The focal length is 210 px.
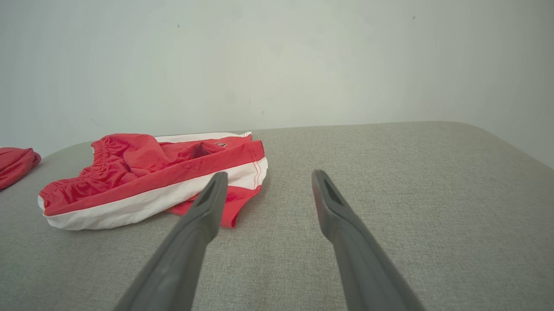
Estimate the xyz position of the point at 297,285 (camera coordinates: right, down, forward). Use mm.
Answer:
(17, 97, 181)

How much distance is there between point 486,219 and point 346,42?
485mm

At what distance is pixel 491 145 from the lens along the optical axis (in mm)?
340

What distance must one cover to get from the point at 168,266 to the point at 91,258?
245mm

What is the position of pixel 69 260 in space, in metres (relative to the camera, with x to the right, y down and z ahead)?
(-0.234, 0.099, 0.226)

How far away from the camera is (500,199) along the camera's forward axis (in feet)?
0.757

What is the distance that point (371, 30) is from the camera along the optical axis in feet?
1.638

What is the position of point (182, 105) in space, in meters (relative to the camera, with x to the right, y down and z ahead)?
(-0.294, -0.206, 0.648)

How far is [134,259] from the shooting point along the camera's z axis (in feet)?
0.716

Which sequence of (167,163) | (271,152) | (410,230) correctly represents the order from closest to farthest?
(410,230), (167,163), (271,152)

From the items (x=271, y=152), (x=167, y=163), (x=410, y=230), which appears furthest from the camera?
(x=271, y=152)

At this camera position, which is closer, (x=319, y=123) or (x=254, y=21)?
(x=254, y=21)

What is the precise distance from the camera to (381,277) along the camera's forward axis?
6.1 cm

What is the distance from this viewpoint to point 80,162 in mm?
426

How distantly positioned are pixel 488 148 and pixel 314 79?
402 millimetres

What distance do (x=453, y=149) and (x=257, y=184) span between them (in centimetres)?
31.7

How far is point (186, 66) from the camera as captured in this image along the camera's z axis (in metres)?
0.589

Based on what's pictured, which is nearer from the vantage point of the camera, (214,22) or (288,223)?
(288,223)

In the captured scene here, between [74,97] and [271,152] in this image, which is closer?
[271,152]

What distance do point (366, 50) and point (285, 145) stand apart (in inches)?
14.06

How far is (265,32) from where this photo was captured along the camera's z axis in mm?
528

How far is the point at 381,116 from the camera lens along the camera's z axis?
1.959 feet

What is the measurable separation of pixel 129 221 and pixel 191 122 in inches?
19.14
